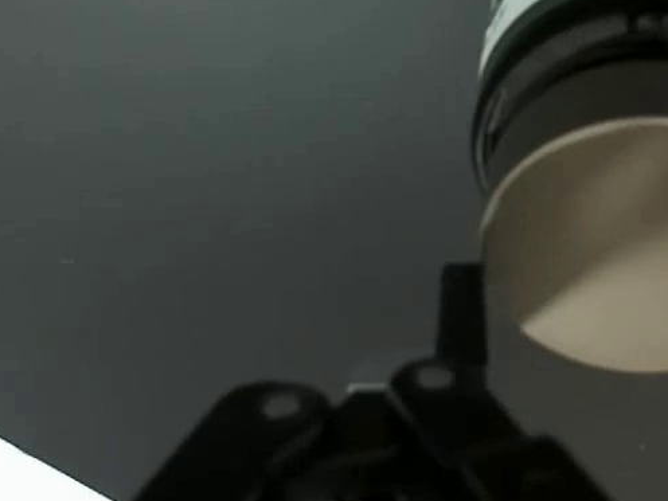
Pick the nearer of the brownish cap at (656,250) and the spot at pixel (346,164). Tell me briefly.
The brownish cap at (656,250), I think.
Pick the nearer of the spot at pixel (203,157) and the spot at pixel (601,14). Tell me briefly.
The spot at pixel (601,14), I think.
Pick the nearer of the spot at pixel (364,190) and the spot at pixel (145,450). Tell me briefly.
The spot at pixel (364,190), I think.
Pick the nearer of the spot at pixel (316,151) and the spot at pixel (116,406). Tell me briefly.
The spot at pixel (316,151), I think.
